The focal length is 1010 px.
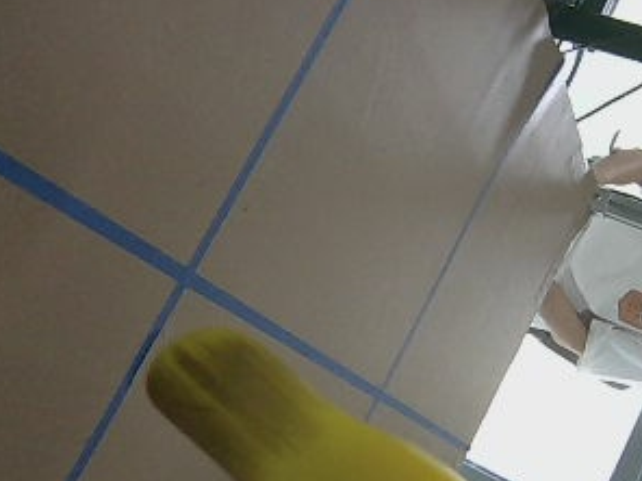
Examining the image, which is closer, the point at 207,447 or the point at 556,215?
the point at 207,447

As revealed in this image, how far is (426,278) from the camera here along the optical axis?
0.972m

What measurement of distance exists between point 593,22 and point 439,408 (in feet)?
1.583

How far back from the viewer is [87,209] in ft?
1.756

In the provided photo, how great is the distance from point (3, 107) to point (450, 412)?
2.735ft

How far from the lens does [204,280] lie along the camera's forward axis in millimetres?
652

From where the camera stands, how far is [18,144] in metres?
0.480

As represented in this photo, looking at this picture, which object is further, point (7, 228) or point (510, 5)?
point (510, 5)

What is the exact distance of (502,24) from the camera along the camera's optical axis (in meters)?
0.889

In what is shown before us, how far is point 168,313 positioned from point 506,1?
43.9 cm

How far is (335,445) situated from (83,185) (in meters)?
0.404

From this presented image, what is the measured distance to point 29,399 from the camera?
1.819ft

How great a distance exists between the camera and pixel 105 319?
58.3cm

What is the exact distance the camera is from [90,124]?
512 mm

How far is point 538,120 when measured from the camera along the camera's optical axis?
106.5 centimetres

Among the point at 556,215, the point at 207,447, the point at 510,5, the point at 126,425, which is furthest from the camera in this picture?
the point at 556,215

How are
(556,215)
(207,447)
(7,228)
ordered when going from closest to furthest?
1. (207,447)
2. (7,228)
3. (556,215)

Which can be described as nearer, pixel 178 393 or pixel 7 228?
pixel 178 393

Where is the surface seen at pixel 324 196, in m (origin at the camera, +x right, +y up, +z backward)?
(0.003, 0.033, -0.740)

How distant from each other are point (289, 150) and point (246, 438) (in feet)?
1.761

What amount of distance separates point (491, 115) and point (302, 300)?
30.0cm

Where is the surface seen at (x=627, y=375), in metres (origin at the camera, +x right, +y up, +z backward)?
(0.713, -0.316, -2.291)

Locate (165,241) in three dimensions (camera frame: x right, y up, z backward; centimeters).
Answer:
(-9.1, -0.1, -60.1)
